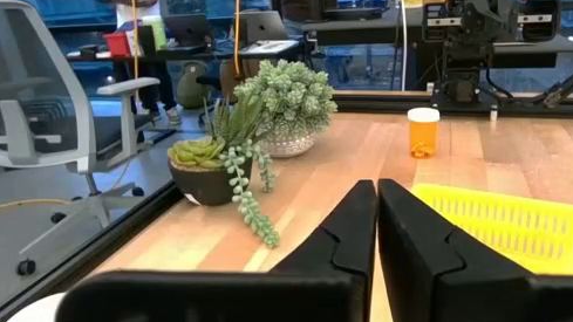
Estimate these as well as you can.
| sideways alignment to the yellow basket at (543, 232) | Right 6.8 in |
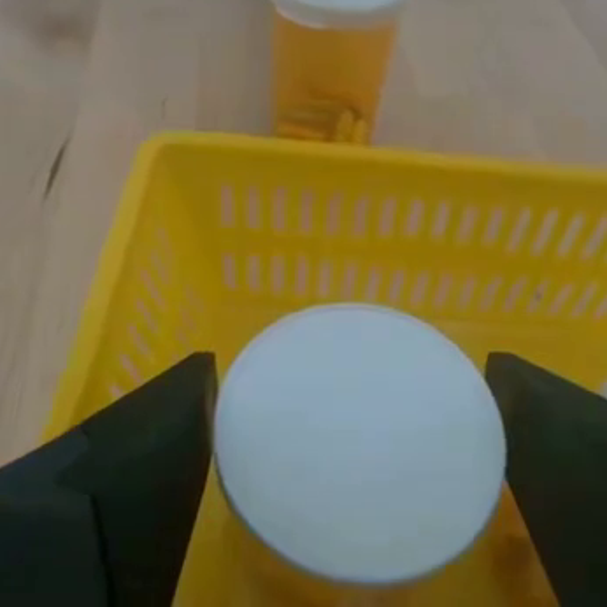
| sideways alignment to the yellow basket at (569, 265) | Right 2.5 in |
